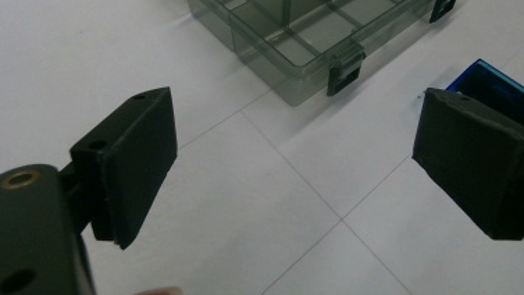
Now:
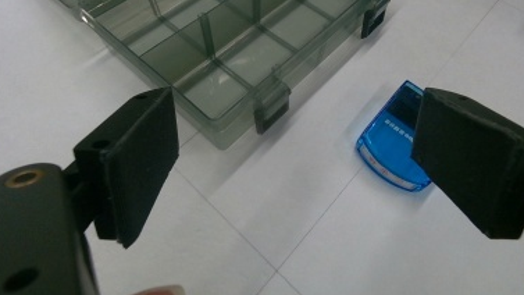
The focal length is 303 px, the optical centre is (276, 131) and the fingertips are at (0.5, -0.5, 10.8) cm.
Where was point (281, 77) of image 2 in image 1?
[358, 40]
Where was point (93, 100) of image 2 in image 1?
[176, 55]
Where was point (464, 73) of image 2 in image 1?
out of view
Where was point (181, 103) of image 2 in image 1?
[269, 55]
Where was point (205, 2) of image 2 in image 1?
out of view
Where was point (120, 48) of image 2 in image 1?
[212, 5]
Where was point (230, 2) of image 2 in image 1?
out of view
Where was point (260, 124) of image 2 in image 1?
[333, 85]
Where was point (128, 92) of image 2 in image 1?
[208, 51]
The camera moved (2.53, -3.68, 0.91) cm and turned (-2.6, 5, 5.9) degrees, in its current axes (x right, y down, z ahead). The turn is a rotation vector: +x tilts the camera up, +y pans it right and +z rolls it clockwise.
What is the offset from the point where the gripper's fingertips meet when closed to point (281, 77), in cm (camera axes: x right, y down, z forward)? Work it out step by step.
Match in image 1: (358, 40)
Lens distortion: small
Without the rotation = (358, 40) rotated by (2.6, -5, -5.9) degrees = (321, 20)
Disparity in y = 20 - 77 = -57 px
Pixels from centre = 20 - 131 = -111 px
Depth = (focal length * move down - pixels from centre * move ahead) / disparity = (303 * (-3.68) - (-111) * 0.91) / (-57) = (-1115.04 - (-101.01)) / (-57) = -1014.03 / (-57) = 17.8 cm
Right of the camera = (x - centre x) * depth / focal length = (281 - 276) * 17.8 / 303 = 0.3 cm
Down from the camera = (y - centre y) * depth / focal length = (77 - 131) * 17.8 / 303 = -3.2 cm
From the fingertips = (right, down, depth) - fingertips = (0.3, -3.2, 17.8) - (0.5, -0.5, 10.8) = (-0.2, -2.7, 7.0) cm
Would closing now pinch that exact spot? no
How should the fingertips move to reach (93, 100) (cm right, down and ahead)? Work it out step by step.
Match in image 1: (176, 55)
Lens distortion: small
Without the rotation = (176, 55) rotated by (2.6, -5, -5.9) degrees = (136, 50)
Disparity in y = 50 - 100 = -50 px
Pixels from centre = 50 - 131 = -81 px
Depth = (focal length * move down - pixels from centre * move ahead) / disparity = (303 * (-3.68) - (-81) * 0.91) / (-50) = (-1115.04 - (-73.71)) / (-50) = -1041.33 / (-50) = 20.8 cm
Right of the camera = (x - centre x) * depth / focal length = (93 - 276) * 20.8 / 303 = -12.6 cm
Down from the camera = (y - centre y) * depth / focal length = (100 - 131) * 20.8 / 303 = -2.1 cm
From the fingertips = (right, down, depth) - fingertips = (-12.6, -2.1, 20.8) - (0.5, -0.5, 10.8) = (-13.1, -1.6, 10.0) cm
Would closing now pinch that exact spot? no
